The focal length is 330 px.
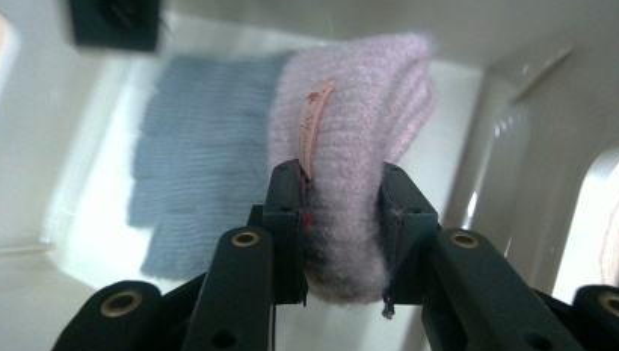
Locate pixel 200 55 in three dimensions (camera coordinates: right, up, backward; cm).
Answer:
(-6.6, 7.3, -19.7)

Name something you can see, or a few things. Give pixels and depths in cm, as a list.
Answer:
- grey knit glove (204, 161): 17.5 cm
- folded pink knit glove (355, 138): 9.5 cm
- white bin (514, 132): 14.8 cm

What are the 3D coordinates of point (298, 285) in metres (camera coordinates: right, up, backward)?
(-0.003, -0.026, -0.079)

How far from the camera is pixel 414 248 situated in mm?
77

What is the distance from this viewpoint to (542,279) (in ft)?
0.450

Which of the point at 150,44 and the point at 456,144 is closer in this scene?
the point at 150,44

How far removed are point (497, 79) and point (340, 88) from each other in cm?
9.1

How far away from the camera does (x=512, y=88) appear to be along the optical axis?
0.499 ft

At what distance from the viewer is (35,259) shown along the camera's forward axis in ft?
0.629

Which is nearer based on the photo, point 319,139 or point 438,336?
point 438,336

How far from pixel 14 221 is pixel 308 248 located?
194 millimetres

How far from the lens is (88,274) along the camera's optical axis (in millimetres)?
191

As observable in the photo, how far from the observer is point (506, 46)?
0.454 ft

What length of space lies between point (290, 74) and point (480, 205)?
4.01 inches

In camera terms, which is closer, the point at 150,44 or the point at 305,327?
the point at 150,44

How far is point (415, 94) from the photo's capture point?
0.396 ft

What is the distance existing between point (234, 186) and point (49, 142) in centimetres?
12.3

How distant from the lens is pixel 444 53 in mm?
156
